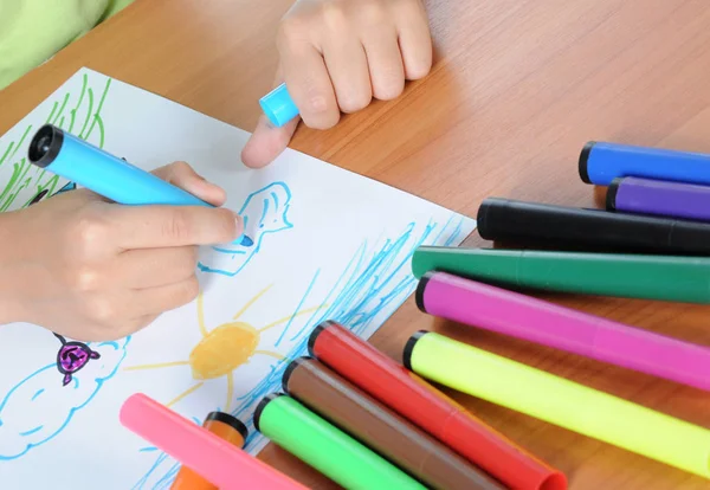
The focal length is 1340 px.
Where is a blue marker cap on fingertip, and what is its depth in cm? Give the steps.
Location: (278, 105)
Edge pixels: (273, 89), (284, 123)
Size in pixels = sqrt((284 - 273)^2 + (123 - 89)^2) = 36 px
Physical size ≈ 1.8 cm
Depth = focal length * physical size / size in pixels = 1340 * 1.8 / 36 = 67.0 cm
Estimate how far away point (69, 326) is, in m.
0.62
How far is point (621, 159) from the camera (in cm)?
56.3
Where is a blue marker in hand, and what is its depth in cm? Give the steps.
Location: (105, 172)
Edge pixels: (32, 141), (247, 238)
Size in pixels = sqrt((247 - 32)^2 + (238 - 141)^2) = 236 px
Physical size ≈ 10.1 cm
Depth = focal length * physical size / size in pixels = 1340 * 10.1 / 236 = 57.3 cm
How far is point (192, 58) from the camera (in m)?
0.73
